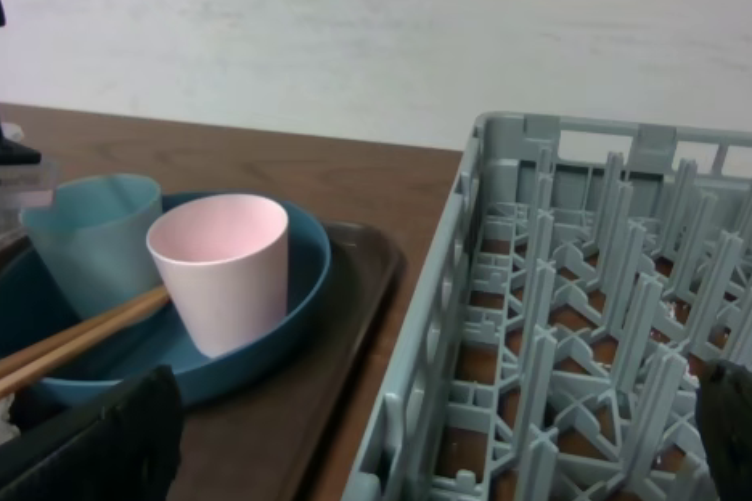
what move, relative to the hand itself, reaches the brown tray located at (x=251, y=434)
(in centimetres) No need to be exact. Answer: left by 10, down by 15, forward by 14
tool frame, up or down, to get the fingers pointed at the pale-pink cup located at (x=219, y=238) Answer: down
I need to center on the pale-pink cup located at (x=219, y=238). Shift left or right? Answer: left
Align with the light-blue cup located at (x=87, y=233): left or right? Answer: left
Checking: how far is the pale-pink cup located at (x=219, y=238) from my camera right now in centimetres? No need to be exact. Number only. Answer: 32
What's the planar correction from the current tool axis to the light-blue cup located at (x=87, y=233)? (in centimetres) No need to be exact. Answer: left by 19, down by 6
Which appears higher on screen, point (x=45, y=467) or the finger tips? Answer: the finger tips
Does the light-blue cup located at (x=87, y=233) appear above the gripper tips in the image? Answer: yes
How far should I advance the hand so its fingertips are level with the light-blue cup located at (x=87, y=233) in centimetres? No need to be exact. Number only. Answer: 18
